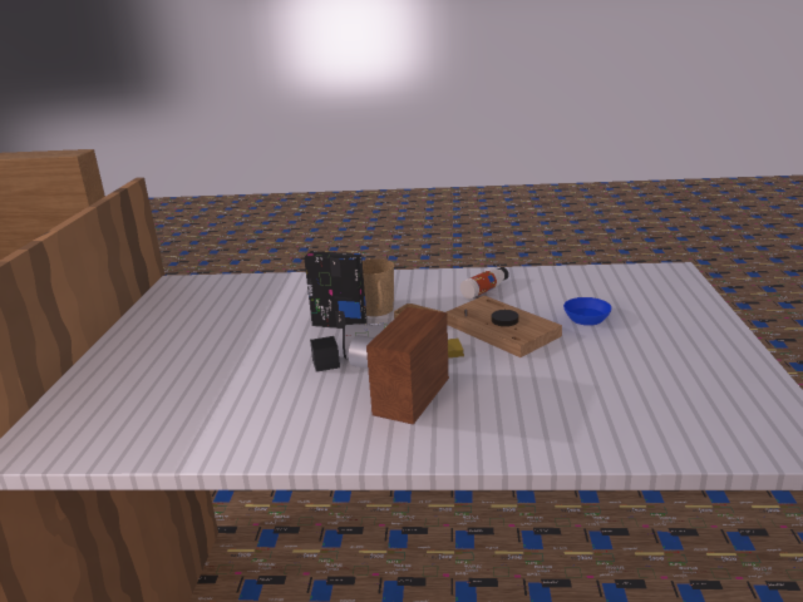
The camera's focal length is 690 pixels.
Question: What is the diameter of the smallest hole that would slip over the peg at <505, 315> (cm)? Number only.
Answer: 5.3

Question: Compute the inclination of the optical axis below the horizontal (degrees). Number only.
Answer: 24

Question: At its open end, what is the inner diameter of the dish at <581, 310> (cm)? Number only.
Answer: 9.0

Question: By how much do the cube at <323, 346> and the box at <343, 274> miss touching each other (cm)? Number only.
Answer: 11.4

